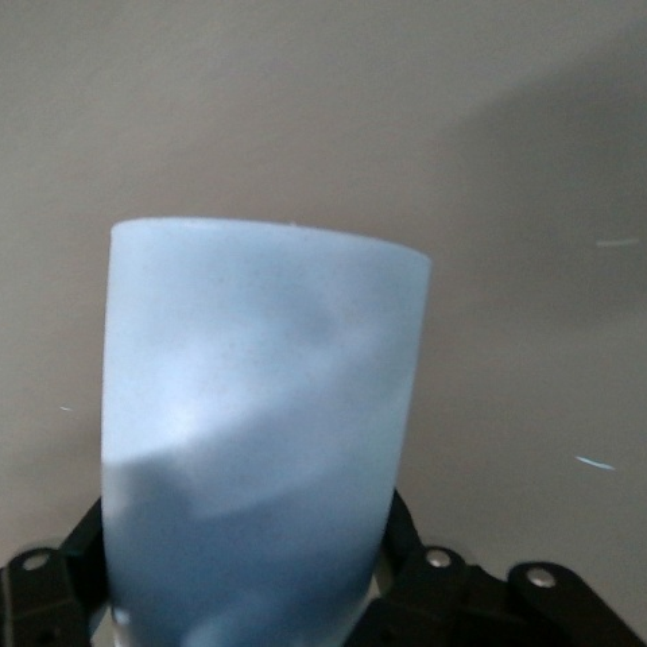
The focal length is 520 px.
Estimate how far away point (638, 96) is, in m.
0.232
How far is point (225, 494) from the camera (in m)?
0.095
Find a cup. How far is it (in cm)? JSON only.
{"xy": [262, 340], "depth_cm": 8.7}
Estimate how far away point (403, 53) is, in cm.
25.0
